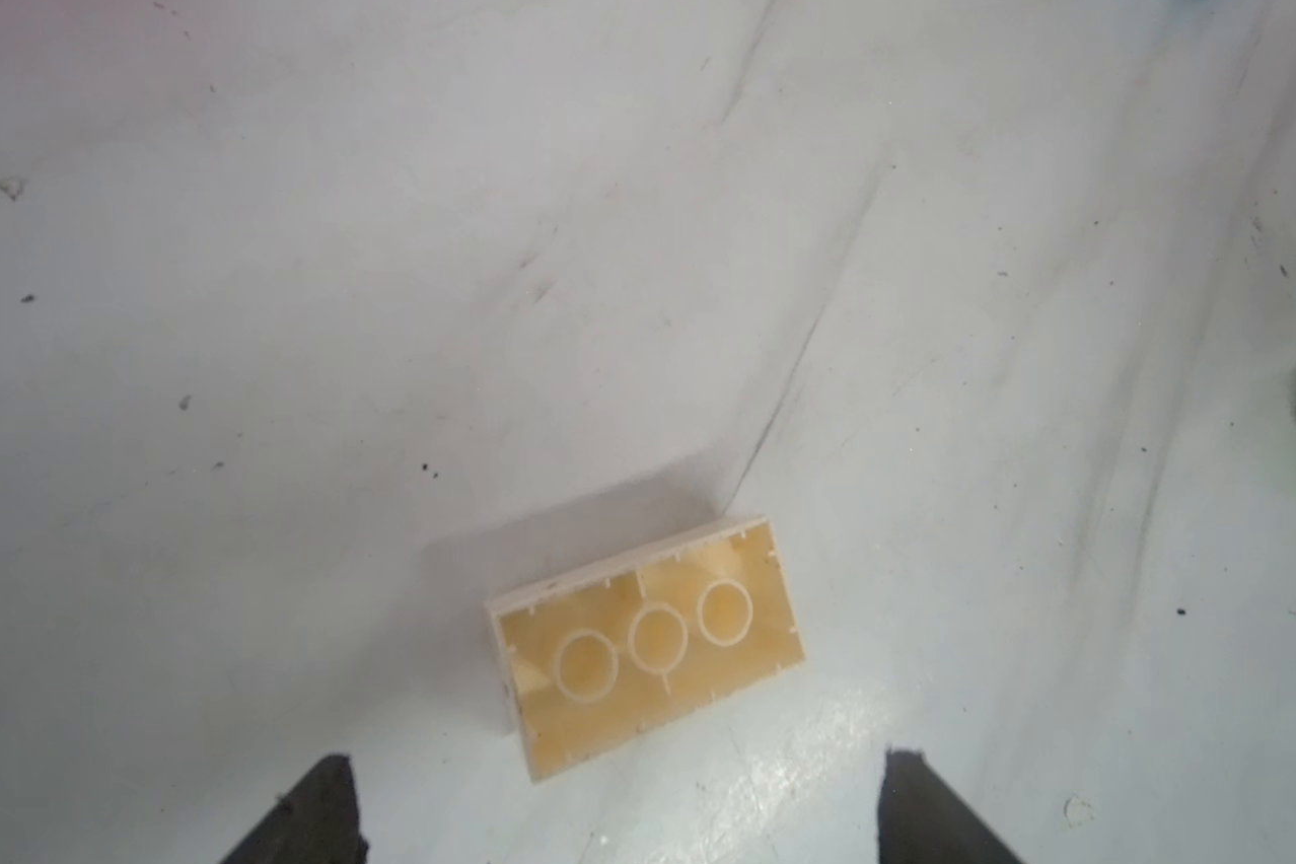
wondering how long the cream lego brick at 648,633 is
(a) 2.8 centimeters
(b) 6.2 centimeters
(b) 6.2 centimeters
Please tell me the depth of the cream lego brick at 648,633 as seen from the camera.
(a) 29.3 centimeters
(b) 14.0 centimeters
(b) 14.0 centimeters
